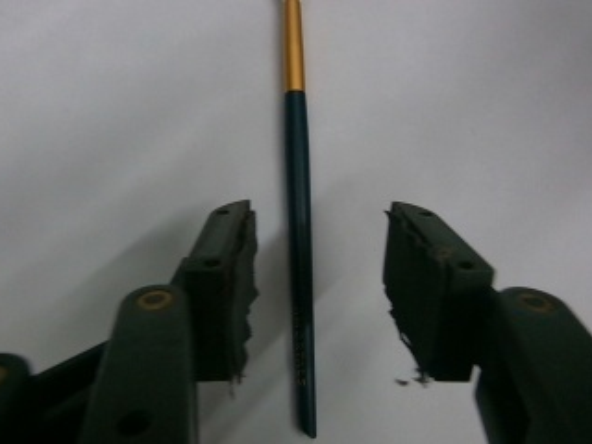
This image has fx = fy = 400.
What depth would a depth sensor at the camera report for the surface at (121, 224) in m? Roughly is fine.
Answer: ~0.12 m
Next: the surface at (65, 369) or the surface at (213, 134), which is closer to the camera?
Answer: the surface at (65, 369)
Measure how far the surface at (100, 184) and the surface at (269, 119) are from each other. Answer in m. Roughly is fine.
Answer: ~0.06 m
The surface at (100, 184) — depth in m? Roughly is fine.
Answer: ~0.13 m
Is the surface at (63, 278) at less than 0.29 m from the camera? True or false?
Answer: true
